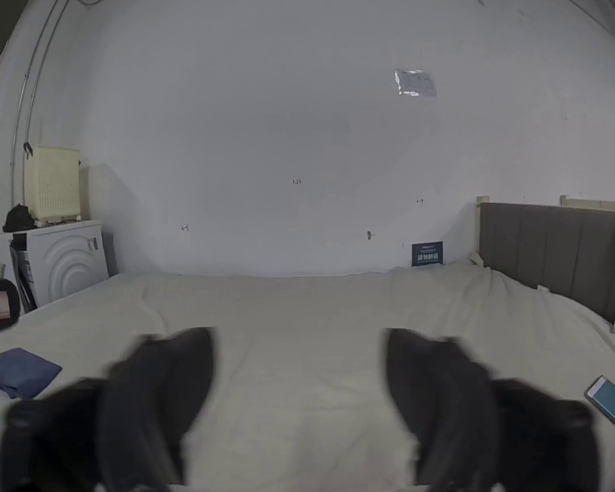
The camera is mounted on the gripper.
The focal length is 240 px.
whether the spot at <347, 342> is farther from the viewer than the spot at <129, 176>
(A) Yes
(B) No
B
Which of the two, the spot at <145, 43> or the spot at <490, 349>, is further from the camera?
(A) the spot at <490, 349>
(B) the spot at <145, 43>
B
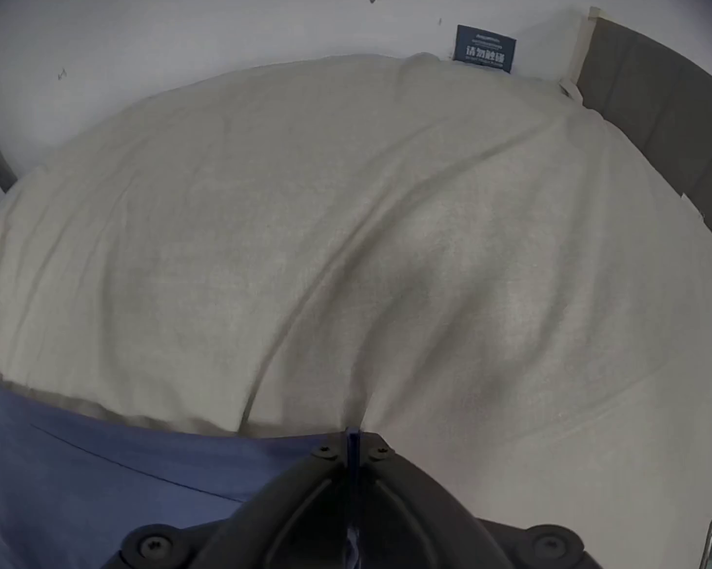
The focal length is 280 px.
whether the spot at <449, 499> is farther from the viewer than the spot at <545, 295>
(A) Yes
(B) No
B
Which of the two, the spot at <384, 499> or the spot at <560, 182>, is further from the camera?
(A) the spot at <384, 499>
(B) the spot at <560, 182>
B
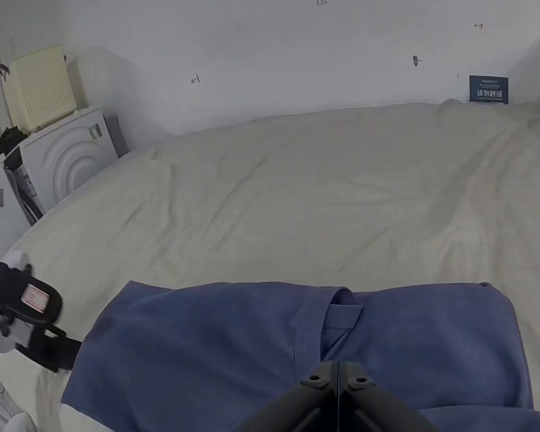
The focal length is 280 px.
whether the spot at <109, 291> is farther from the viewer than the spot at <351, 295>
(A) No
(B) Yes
B
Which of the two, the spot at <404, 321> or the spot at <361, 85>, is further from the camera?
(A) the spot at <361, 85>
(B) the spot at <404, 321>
A
